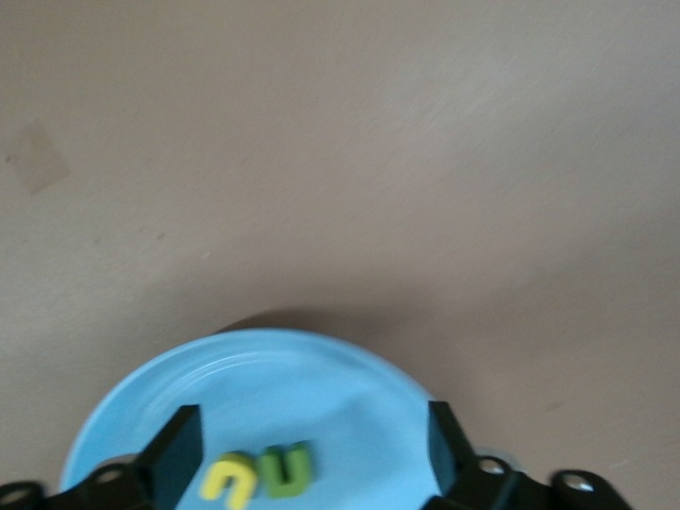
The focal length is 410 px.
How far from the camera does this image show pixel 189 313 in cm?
20.8

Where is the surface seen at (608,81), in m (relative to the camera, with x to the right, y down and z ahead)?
(0.124, -0.083, 0.191)

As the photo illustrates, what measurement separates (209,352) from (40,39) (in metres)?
0.168

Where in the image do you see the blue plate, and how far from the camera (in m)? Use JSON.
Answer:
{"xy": [319, 393], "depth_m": 0.205}

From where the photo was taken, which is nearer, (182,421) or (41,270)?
(182,421)

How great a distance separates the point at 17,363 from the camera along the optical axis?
21.3 cm

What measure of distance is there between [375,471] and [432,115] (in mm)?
179

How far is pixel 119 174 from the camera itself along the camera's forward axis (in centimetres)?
20.0

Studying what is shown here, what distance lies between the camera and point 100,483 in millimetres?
101

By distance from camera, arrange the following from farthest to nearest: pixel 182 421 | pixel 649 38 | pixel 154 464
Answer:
pixel 649 38, pixel 182 421, pixel 154 464

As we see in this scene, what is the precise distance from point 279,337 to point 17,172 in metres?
0.153

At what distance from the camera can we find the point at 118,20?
7.55 inches

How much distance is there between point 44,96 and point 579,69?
0.835 feet

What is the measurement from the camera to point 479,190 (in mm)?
198

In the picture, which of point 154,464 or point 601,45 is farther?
point 601,45

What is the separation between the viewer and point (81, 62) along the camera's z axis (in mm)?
194

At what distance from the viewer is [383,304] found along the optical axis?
205 millimetres

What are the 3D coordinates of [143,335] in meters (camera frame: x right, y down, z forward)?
(-0.102, 0.039, 0.210)
